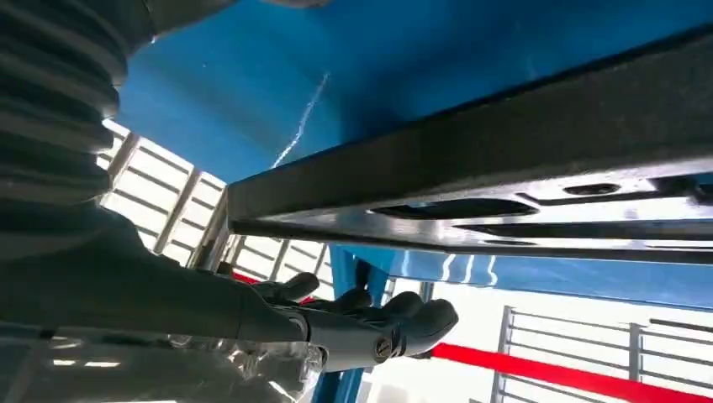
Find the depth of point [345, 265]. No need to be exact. about 17 inches
